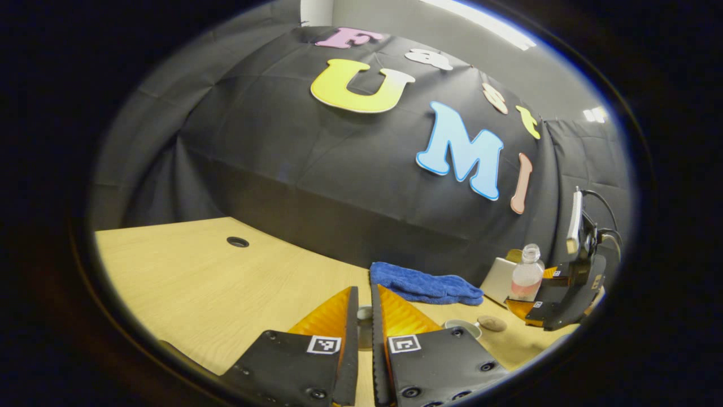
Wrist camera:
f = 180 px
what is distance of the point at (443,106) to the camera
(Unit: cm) 54.3cm
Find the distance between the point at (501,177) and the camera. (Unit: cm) 56.8cm
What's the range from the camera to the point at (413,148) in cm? 53.3cm
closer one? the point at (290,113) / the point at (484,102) the point at (290,113)
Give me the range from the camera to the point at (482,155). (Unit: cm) 55.6cm
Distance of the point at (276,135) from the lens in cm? 47.4cm
